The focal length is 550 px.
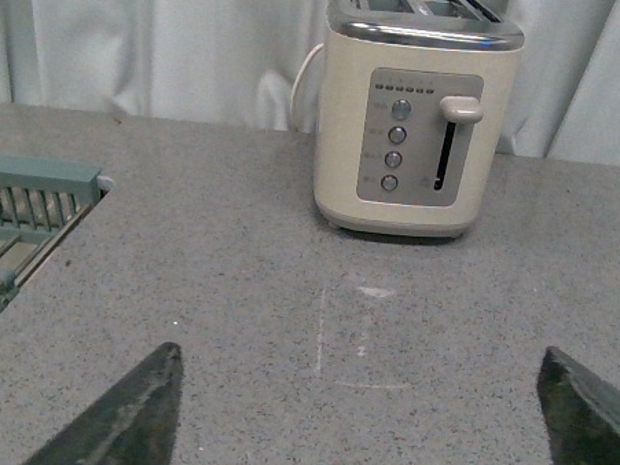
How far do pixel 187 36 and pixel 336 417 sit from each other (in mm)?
524

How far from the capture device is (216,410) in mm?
319

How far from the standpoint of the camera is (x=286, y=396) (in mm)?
332

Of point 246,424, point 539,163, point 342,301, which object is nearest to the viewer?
point 246,424

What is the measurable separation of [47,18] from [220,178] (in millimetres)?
309

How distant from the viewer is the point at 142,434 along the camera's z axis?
3.10 inches

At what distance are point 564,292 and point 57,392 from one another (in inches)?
15.18

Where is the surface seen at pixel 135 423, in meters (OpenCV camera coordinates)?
(-0.025, 0.027, 0.076)

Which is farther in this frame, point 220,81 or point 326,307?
point 220,81

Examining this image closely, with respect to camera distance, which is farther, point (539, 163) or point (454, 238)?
point (539, 163)

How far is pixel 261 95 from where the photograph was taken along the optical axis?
711 mm

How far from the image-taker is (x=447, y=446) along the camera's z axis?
307mm

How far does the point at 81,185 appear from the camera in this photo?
1.857ft

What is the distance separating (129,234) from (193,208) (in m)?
0.07

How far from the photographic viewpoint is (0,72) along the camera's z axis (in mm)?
729

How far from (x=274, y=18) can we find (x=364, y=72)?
291mm

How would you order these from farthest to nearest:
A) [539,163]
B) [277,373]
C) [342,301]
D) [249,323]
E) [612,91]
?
[539,163], [612,91], [342,301], [249,323], [277,373]

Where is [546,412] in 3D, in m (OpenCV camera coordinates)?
(0.042, 0.032, 0.097)

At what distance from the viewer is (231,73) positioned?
698mm

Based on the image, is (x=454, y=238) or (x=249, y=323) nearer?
(x=249, y=323)

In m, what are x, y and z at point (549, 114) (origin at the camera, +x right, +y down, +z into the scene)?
(0.293, -0.143, 0.680)

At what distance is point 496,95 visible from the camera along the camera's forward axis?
16.64 inches

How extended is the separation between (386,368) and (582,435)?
28.3 centimetres
